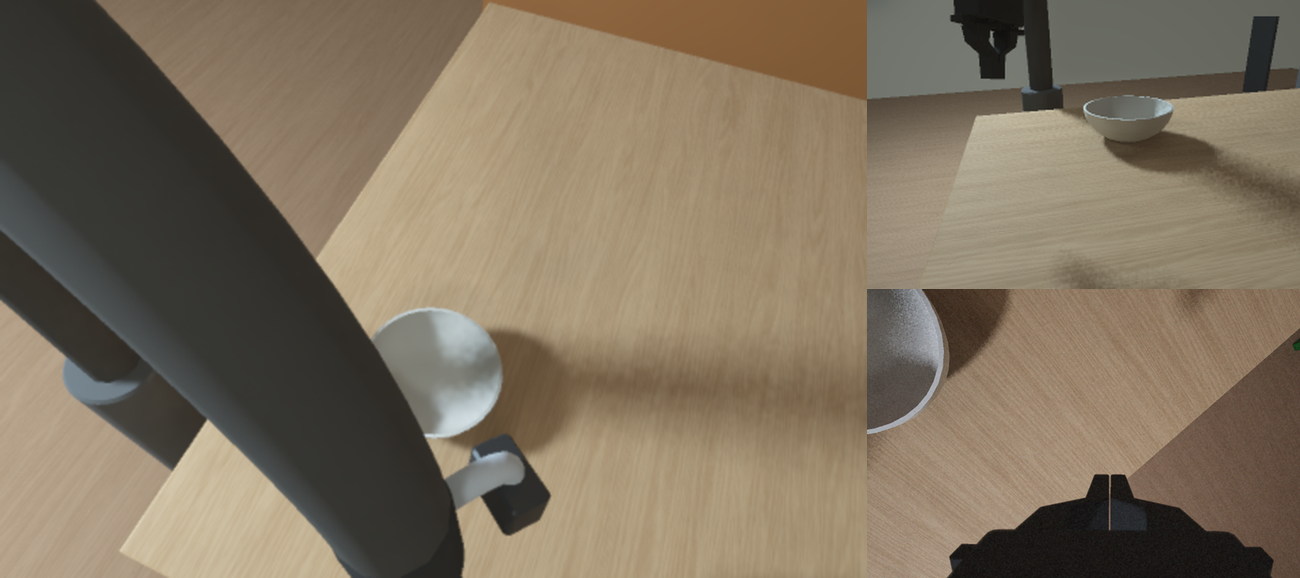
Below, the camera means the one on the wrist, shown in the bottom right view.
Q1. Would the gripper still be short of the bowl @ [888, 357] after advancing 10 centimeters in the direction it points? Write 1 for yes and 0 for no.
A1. 0

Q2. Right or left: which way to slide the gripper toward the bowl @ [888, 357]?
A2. Left

